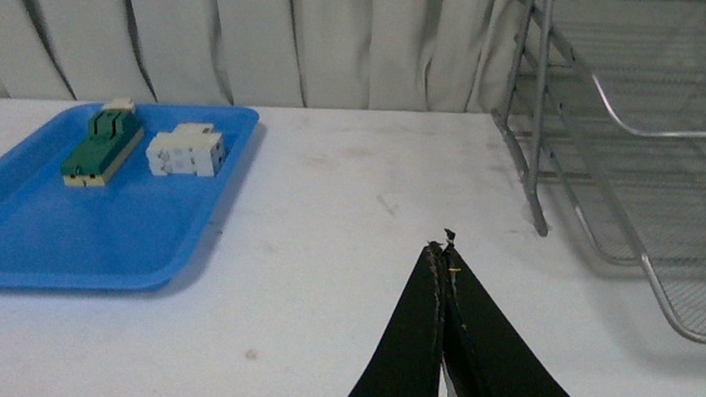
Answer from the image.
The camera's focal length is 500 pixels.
Do you know how wide the white block at pixel <187, 150> is?
8.0 cm

what length is the green-and-cream block at pixel <102, 147>
11.6 cm

The green-and-cream block at pixel <102, 147> width?
5.2 cm

Estimate depth: the green-and-cream block at pixel <102, 147>.
56.3 cm

Can you tell how far the white block at pixel <187, 150> is from the camera?
55.3 cm

